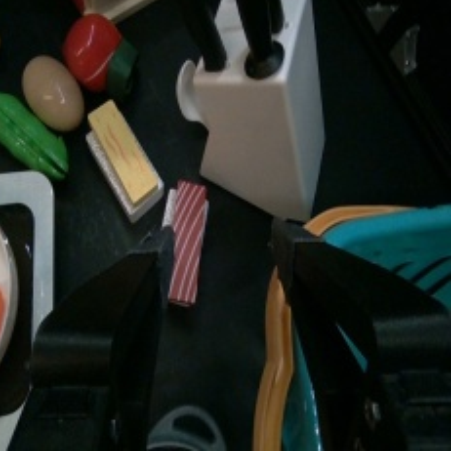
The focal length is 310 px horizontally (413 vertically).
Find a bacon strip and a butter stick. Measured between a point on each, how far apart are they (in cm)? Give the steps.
Bacon strip: pixel (190, 243), depth: about 25.5 cm
Butter stick: pixel (125, 157), depth: about 26.8 cm
Offset in the image plane: about 7.9 cm
Depth offset = 26.8 - 25.5 = 1.3 cm
Total distance = sqrt(offset in the image plane^2 + depth offset^2) = sqrt(7.9^2 + 1.3^2) = 8.0 cm
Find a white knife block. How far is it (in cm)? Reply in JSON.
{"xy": [264, 98], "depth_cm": 19.5}
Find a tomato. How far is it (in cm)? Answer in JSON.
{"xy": [90, 47], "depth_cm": 28.9}
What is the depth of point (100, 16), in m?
0.299
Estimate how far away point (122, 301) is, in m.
0.084
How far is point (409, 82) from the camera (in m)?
0.359
